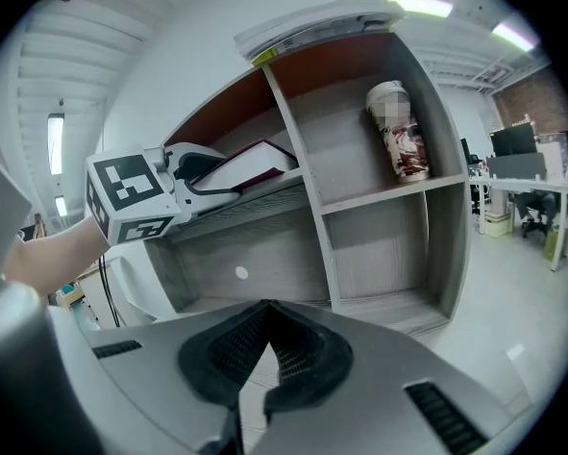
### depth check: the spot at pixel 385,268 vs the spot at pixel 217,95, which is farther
The more distant is the spot at pixel 385,268.

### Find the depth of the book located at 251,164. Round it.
It's about 19 cm away.

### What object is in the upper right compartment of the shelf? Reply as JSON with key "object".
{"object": "patterned cup"}

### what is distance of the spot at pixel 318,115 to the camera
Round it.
Looks like 28 cm.

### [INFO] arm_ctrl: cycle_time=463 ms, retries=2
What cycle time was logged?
463 ms

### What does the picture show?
A wide-angle view from a gripper facing a grey shelf unit with a few items on it, while a second gripper with marker patterns reaches in from the left in an office-like room.

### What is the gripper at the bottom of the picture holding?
Nothing

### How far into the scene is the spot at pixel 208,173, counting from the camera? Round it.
Depth: 22 cm.

